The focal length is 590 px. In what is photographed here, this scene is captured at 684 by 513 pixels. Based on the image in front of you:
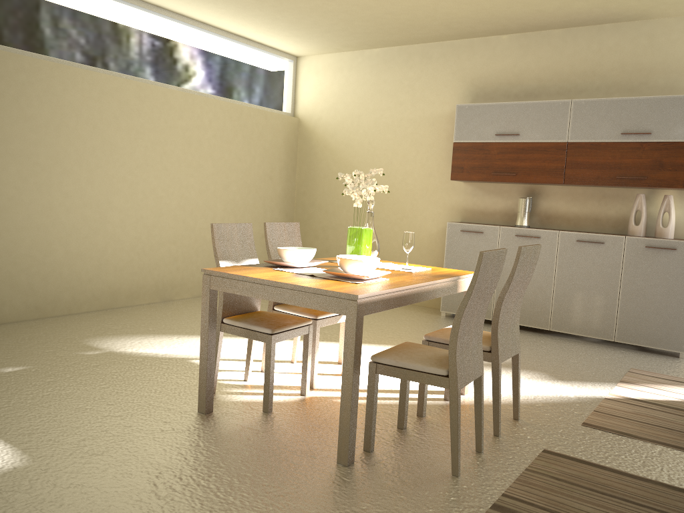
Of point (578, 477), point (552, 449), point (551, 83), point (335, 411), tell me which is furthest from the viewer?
point (551, 83)

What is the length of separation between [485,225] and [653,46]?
7.24 feet

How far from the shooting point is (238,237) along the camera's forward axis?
11.9 ft

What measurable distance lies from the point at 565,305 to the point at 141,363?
3.85 metres

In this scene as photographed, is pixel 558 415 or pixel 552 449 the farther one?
pixel 558 415

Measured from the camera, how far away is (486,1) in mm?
5210

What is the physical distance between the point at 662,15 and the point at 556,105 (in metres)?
1.16

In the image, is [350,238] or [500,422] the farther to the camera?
[350,238]

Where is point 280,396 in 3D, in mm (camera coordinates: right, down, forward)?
(-368, 842, 3565)

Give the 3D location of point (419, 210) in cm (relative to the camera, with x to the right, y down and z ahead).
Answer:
(90, -53, 684)

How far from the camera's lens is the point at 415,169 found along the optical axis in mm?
6844

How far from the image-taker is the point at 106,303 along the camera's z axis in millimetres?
5687

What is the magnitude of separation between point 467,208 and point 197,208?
2.97 m

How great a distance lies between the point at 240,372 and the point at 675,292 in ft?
12.4

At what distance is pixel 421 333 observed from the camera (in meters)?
5.49

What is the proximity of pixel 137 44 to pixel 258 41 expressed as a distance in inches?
65.9

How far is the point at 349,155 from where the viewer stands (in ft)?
24.1

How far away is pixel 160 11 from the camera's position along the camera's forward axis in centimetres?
596

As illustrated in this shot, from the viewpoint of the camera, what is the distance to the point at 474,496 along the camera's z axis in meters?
2.48

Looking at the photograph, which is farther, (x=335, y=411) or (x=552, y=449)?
(x=335, y=411)

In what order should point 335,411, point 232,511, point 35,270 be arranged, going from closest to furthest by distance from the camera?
point 232,511
point 335,411
point 35,270

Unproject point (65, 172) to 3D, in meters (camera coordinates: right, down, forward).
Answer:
(-2.43, -0.74, 5.21)

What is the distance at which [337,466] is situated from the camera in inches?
106
